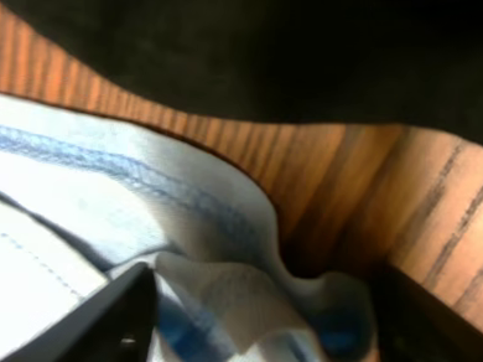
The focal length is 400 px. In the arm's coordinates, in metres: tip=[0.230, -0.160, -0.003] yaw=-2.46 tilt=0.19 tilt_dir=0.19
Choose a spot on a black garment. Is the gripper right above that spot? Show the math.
Black garment: pixel (471, 27)
Where the gripper would land: (261, 284)
Error right in the picture ≈ 0.036 m
Error up in the picture ≈ 0.059 m
Picture right, in the arm's axes = (cos(yaw), sin(yaw)) = (cos(-2.46), sin(-2.46)) = (-0.777, -0.630)
Picture up, in the arm's axes = (-sin(yaw), cos(yaw)) = (0.630, -0.777)
Move = error right × picture right + error up × picture up = 0.036 × (-0.777, -0.630) + 0.059 × (0.630, -0.777) = (0.009, -0.069) m
Goal = tip + move = (0.230, -0.160) + (0.009, -0.069) = (0.239, -0.229) m
Length of the move = √(0.009² + (-0.069)²) = 0.070 m
Lined up (within 0.02 m)? 0.070 ≥ 0.02, so no
